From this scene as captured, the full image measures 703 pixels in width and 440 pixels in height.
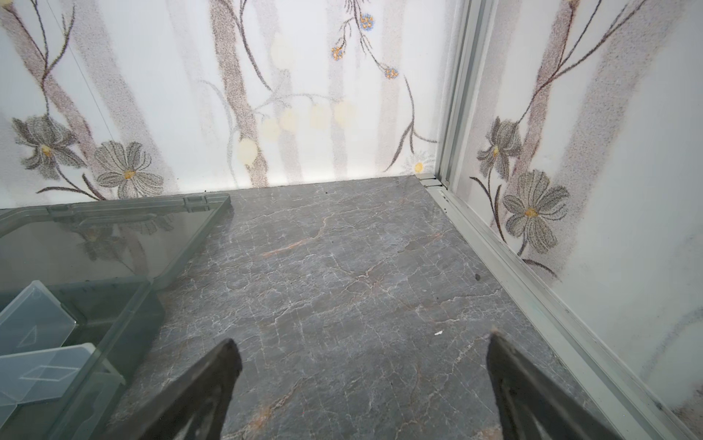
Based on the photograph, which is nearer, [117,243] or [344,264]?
[344,264]

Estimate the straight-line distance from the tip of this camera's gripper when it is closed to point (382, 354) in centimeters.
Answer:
14.3

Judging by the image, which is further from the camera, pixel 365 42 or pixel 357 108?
pixel 357 108

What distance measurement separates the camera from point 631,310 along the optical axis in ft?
0.809

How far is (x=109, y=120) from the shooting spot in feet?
1.327

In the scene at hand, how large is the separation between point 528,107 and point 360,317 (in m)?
0.339

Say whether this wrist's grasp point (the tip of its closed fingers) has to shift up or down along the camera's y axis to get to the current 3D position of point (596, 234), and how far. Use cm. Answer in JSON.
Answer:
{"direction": "up", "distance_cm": 2.7}

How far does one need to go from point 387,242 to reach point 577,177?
0.756ft

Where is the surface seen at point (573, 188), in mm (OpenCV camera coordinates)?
(249, -26, 292)

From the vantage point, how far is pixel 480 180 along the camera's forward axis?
452mm

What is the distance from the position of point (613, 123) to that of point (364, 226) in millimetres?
290

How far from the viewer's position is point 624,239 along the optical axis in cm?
24.7

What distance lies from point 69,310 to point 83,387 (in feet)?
0.358

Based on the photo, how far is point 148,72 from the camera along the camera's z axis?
15.17 inches

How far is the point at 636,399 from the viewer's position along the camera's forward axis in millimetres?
220

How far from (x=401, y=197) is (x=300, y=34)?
29.8cm

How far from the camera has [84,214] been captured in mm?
380

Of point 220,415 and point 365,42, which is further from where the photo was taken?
point 365,42

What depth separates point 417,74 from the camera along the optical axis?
18.23 inches

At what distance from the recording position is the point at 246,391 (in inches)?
7.65

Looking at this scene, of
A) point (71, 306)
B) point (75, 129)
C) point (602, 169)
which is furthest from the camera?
point (75, 129)

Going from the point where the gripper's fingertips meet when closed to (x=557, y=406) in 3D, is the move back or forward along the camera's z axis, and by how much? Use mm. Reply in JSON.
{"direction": "back", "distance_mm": 31}

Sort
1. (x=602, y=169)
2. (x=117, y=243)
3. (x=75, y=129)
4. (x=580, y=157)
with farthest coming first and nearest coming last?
(x=75, y=129) > (x=117, y=243) > (x=580, y=157) > (x=602, y=169)

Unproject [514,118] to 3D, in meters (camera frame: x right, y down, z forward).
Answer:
(0.225, -0.128, 0.366)

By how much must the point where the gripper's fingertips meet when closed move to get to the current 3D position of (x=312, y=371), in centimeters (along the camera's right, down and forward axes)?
(-3.9, 7.4, 11.3)

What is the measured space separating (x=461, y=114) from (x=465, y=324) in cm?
37.3

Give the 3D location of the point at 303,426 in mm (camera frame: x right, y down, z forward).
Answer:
(-41, 143, 178)
